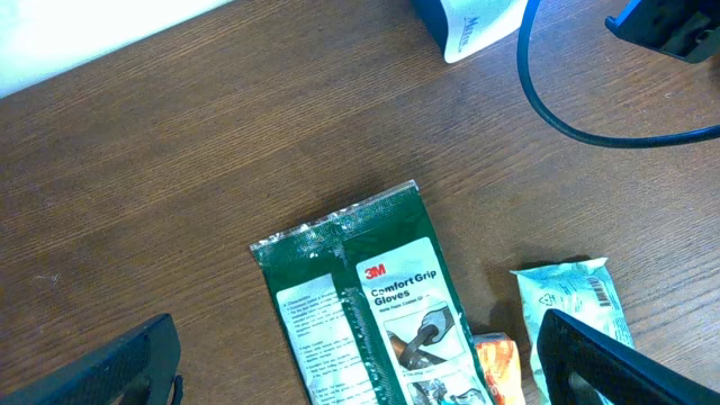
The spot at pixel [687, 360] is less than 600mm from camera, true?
yes

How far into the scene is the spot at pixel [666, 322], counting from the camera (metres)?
roughly 0.297m

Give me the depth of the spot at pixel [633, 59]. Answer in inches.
roughly 12.9in

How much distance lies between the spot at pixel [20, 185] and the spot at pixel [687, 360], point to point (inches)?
roughly 22.7in

